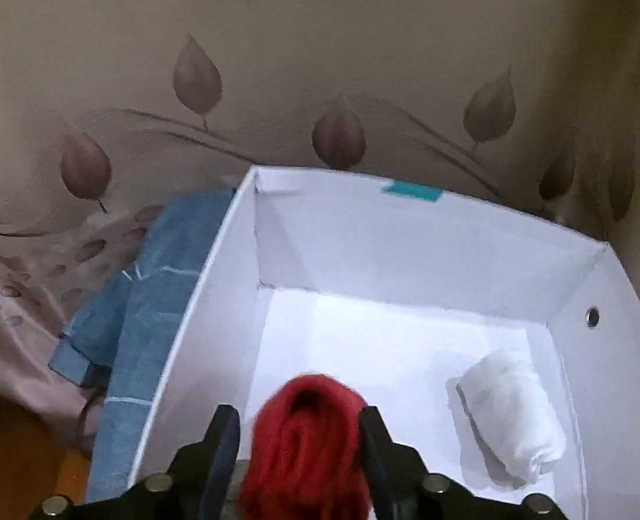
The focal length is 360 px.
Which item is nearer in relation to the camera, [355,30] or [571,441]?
[571,441]

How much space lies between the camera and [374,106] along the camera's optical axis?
0.343 metres

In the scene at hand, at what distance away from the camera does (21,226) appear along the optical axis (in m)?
0.308

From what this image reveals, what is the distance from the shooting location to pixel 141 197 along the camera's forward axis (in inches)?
16.01

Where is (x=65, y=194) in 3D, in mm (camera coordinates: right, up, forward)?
(-288, 89, 335)

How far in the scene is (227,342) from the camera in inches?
7.96

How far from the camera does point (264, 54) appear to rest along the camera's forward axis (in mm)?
303

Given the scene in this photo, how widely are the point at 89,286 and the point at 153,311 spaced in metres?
0.219

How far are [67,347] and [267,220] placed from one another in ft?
1.101

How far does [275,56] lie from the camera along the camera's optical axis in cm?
30.5

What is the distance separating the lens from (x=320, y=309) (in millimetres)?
295

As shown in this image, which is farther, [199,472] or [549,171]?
[549,171]

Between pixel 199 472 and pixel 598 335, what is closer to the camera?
pixel 199 472

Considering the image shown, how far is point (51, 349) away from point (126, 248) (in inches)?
8.42

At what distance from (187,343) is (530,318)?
311mm

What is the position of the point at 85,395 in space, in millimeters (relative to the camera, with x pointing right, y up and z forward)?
(-357, -194, 432)

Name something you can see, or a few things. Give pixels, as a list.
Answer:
- red garment [303, 470]
- smooth white cardboard box [618, 359]

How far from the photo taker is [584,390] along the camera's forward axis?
0.234 metres
